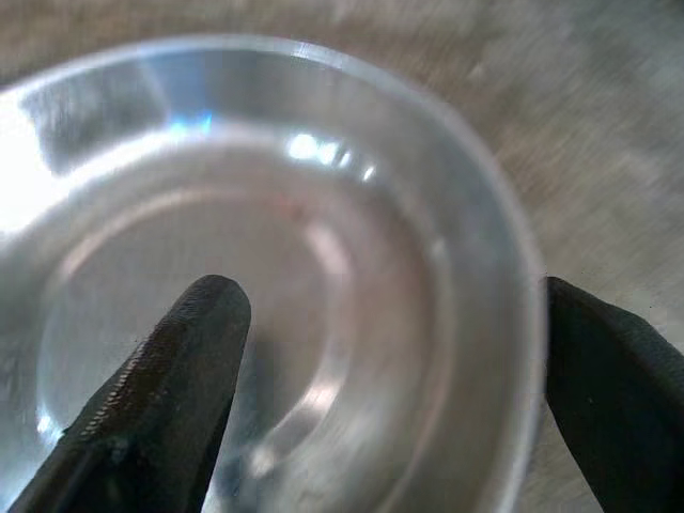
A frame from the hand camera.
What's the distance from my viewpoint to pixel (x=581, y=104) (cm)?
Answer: Somewhere near 15.9 cm.
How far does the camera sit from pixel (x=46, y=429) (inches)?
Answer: That's 4.4 in.
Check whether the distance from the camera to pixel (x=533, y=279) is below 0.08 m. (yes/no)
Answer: No
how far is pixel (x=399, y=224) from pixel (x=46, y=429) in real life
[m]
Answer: Roughly 0.109 m.
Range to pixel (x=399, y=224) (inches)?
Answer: 5.2 in from the camera.
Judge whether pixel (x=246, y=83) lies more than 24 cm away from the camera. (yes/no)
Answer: No
